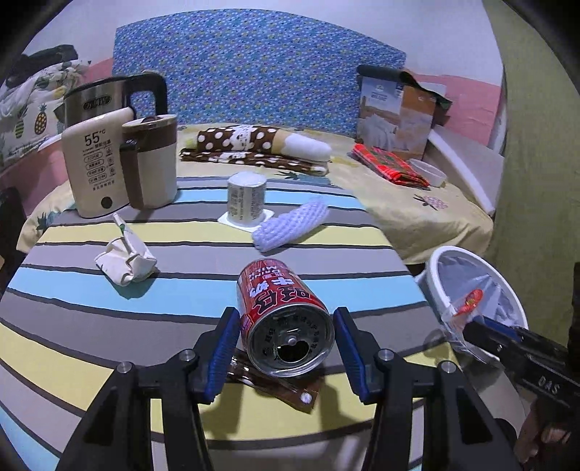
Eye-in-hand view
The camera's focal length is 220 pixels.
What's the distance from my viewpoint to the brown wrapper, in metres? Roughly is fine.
0.13
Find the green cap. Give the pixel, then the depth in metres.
Not visible
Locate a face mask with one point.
Not in frame
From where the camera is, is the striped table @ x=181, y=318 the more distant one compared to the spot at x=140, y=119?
Nope
